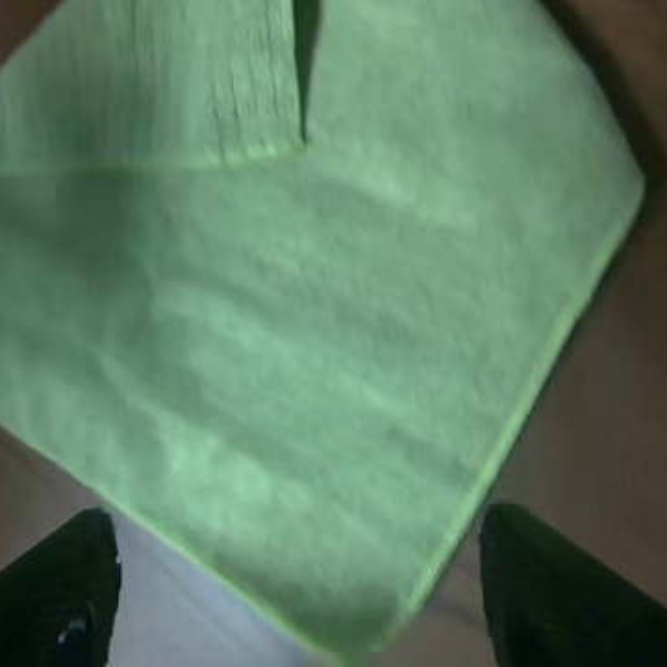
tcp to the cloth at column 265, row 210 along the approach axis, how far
6.4 inches

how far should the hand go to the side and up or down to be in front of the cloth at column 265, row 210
left by 0.4 inches; up by 0.6 inches

